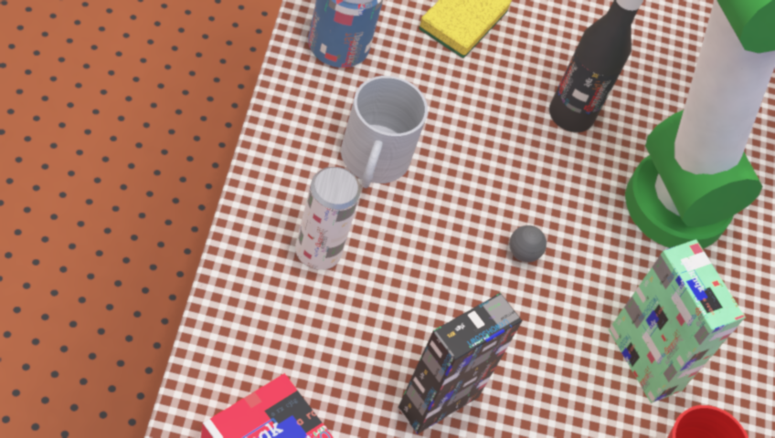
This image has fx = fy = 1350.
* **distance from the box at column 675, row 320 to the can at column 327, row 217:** 1.2 feet
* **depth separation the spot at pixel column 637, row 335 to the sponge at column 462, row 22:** 0.8 feet
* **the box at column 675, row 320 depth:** 4.6 feet
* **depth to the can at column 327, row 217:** 4.6 feet
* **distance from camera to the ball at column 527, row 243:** 5.0 feet
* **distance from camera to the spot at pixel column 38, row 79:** 7.8 feet
